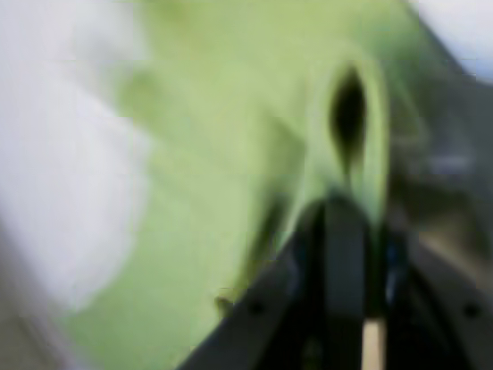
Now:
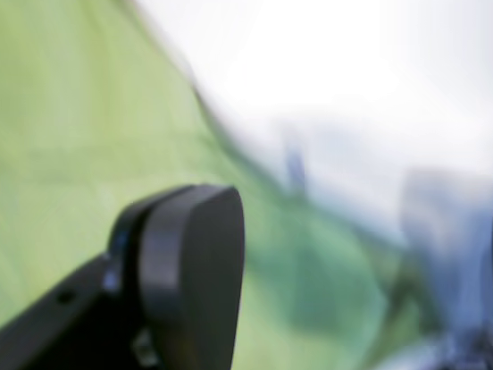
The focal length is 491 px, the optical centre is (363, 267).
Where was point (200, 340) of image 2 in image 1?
on the gripper
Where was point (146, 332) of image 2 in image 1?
on the gripper
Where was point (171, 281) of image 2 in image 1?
moved
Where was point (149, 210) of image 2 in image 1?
on the gripper
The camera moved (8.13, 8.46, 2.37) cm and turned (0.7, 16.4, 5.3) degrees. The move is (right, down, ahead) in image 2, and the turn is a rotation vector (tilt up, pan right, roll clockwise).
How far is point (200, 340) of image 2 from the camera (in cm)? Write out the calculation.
In image 1: it moves with the camera, so can't triangulate
Depth ≈ 8.8 cm
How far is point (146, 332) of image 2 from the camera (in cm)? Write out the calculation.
In image 1: it moves with the camera, so can't triangulate
Depth ≈ 8.3 cm
